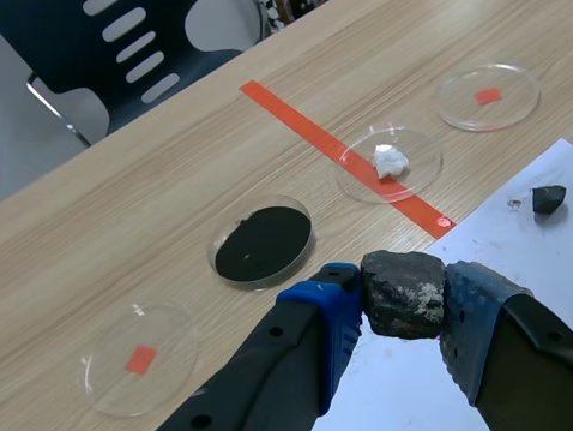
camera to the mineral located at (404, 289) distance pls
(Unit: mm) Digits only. 137
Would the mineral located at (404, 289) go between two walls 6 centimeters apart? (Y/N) Y
